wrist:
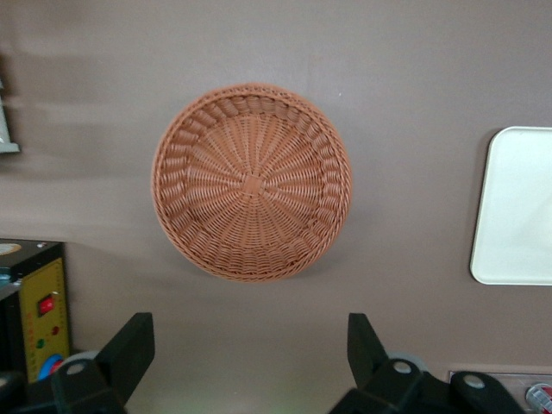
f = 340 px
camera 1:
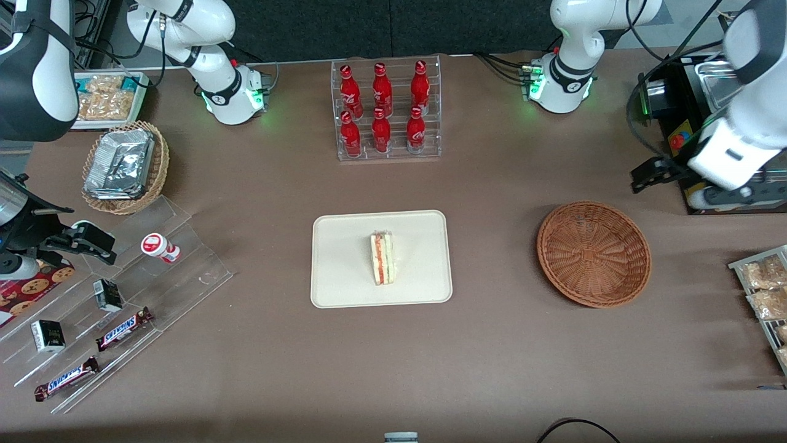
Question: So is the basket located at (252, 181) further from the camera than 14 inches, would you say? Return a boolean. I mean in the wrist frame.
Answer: true

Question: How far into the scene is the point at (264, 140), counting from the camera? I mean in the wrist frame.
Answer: roughly 20.3 inches

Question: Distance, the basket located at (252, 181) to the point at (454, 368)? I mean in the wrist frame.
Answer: roughly 20.0 inches

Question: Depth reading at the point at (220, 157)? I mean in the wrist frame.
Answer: roughly 20.6 inches

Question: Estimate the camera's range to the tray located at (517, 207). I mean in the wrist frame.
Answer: roughly 21.7 inches

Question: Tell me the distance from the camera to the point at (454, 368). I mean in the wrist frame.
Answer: roughly 24.2 inches

